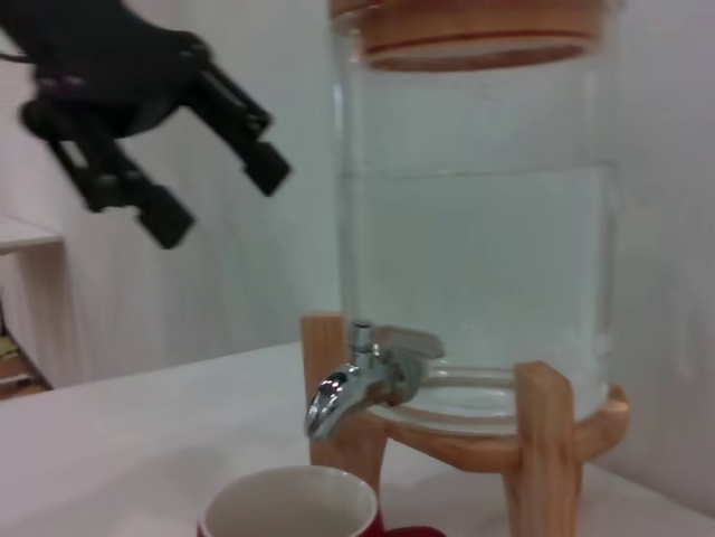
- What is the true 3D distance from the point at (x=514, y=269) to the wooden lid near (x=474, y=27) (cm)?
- 11.6 cm.
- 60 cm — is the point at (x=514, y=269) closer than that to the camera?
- Yes.
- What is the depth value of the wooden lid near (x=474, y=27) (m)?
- 0.314 m.
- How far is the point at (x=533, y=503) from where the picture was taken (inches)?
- 12.8 in.
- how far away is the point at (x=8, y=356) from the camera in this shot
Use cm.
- 245.1 cm.
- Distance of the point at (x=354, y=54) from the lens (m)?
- 0.351 m.
